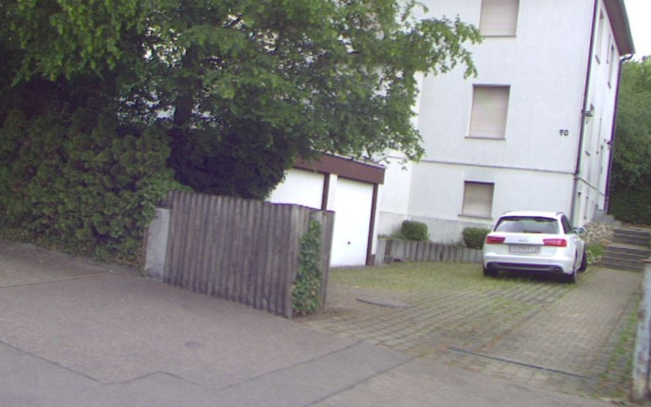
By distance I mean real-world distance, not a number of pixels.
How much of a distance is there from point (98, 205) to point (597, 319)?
24.4 feet

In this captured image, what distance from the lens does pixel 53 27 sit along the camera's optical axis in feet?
25.5

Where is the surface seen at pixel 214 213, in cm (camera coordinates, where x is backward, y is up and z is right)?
(-852, -12, -134)

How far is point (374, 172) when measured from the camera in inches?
742

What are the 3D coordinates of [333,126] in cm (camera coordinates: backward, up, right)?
(-1014, 105, 9)

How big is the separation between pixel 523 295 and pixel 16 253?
838 cm

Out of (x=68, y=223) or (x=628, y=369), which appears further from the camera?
(x=68, y=223)

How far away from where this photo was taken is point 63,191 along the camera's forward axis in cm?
946

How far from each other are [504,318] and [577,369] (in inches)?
102

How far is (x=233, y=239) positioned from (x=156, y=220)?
1187 mm

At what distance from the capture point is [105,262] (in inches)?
361

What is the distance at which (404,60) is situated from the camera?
38.1 feet

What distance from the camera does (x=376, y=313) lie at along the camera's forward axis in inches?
371

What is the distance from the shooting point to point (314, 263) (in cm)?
812

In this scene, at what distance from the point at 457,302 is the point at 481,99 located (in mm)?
11941

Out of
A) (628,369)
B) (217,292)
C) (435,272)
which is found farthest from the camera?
(435,272)

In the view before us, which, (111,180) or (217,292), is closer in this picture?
(217,292)

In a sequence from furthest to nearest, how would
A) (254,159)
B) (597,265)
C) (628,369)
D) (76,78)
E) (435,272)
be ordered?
(597,265) → (435,272) → (254,159) → (76,78) → (628,369)

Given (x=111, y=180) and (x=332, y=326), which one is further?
(x=111, y=180)

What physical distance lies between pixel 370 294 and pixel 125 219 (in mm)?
4239

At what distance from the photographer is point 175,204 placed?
8.78 m

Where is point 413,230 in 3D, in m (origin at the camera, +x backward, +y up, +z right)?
(-21.65, -0.79, 2.58)

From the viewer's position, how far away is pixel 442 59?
449 inches
